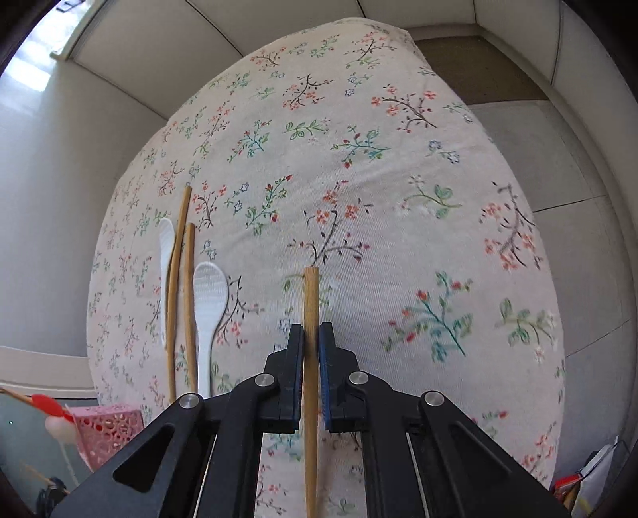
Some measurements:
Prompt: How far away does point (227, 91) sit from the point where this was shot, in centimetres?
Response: 25

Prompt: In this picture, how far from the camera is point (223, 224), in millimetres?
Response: 203

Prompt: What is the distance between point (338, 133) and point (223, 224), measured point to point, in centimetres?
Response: 12

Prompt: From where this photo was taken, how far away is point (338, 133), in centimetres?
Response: 17

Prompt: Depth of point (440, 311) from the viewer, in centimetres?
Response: 12

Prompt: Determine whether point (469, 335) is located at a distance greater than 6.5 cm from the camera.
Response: Yep

